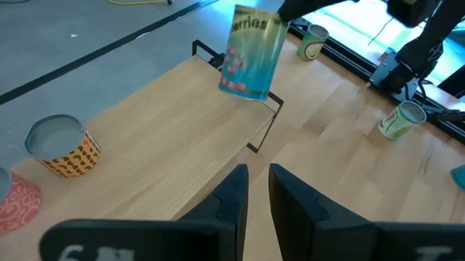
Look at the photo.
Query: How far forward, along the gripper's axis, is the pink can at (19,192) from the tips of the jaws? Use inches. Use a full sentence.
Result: In the gripper's forward direction, the gap from the tips to the pink can at (19,192) measures 4.6 inches.
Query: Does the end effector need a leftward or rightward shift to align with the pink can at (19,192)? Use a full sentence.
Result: Measured against the claw, the pink can at (19,192) lies left.
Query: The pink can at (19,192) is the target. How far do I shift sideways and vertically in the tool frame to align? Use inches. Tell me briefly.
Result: You'd move 9.5 inches to the left and 3.6 inches down.
